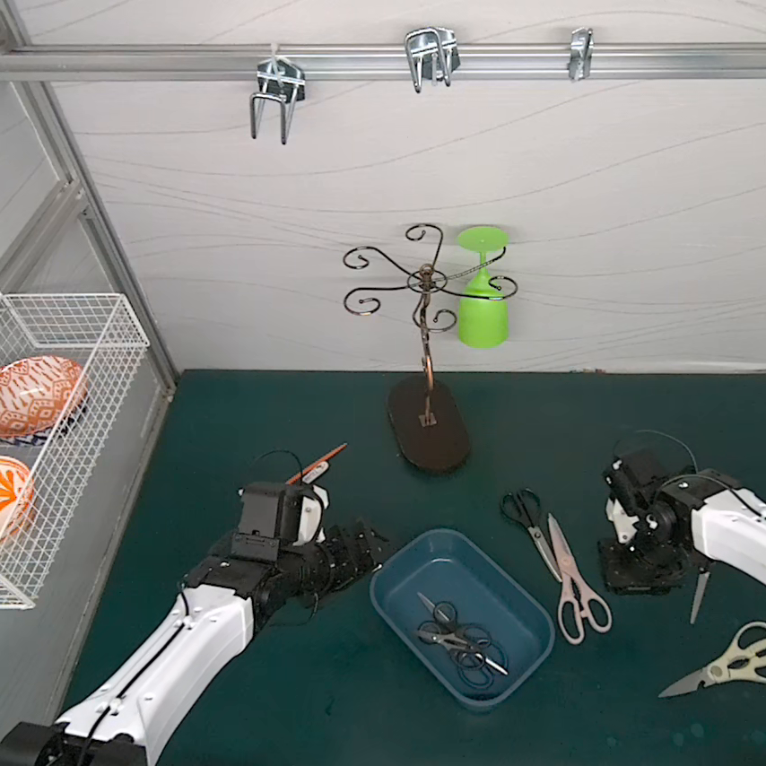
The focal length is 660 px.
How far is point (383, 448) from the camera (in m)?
1.122
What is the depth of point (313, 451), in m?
1.118
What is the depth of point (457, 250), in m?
0.952
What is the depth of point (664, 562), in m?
0.749
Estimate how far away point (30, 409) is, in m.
0.739
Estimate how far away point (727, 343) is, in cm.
121.7
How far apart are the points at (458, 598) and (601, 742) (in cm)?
26.1
